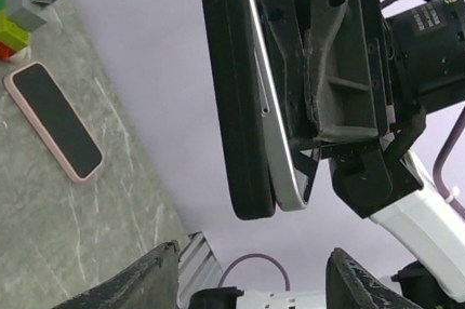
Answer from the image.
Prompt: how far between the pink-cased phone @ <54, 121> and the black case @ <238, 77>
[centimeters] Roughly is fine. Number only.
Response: 52

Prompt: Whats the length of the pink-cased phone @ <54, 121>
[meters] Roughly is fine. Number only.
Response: 0.15

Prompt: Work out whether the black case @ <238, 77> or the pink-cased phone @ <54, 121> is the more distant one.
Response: pink-cased phone

